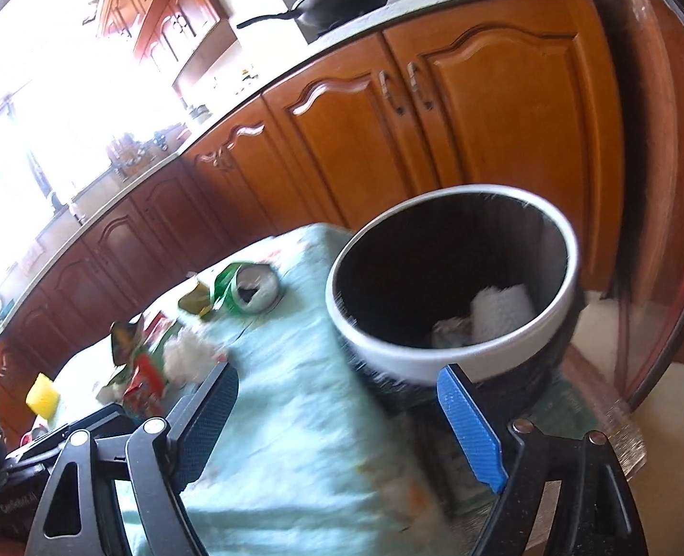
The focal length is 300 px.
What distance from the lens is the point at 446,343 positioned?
0.299m

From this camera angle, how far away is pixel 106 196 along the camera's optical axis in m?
1.420

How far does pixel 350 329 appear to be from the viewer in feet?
0.646

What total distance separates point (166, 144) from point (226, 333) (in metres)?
1.908

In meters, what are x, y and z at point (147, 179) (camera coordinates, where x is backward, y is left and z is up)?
(-1.272, 1.033, 0.533)

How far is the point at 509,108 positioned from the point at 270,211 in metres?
1.000

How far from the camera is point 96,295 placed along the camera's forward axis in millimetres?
1147

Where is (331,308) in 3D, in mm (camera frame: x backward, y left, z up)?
(-223, 8, -23)

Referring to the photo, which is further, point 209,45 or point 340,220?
point 209,45

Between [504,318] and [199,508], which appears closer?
[199,508]

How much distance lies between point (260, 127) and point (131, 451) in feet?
3.365

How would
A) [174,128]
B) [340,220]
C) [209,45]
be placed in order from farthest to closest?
[174,128], [209,45], [340,220]

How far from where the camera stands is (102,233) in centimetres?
114.2

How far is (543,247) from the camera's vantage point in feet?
0.719

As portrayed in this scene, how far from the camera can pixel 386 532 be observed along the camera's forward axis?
0.110 meters

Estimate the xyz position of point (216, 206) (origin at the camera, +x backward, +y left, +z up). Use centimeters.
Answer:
(-151.2, 69.5, 40.0)

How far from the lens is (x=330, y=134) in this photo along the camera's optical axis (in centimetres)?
76.4

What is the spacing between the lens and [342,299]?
241 millimetres

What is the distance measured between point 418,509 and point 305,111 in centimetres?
87.8

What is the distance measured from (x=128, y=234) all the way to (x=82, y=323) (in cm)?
54.6

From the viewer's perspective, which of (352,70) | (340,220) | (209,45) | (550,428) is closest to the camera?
(550,428)

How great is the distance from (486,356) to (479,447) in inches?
3.28

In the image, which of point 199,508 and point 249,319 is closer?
point 199,508
